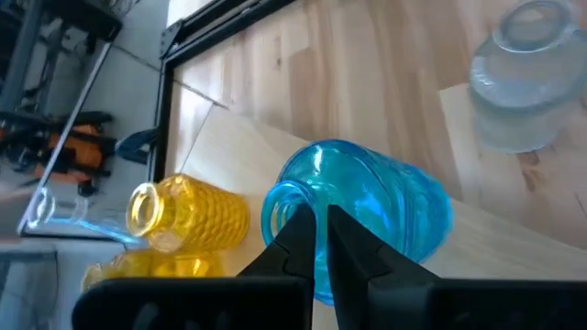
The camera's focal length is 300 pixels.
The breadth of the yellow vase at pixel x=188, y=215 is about 63 millimeters.
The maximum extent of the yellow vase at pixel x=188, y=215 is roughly 109 millimeters.
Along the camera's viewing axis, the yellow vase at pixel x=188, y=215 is 241 millimeters out.
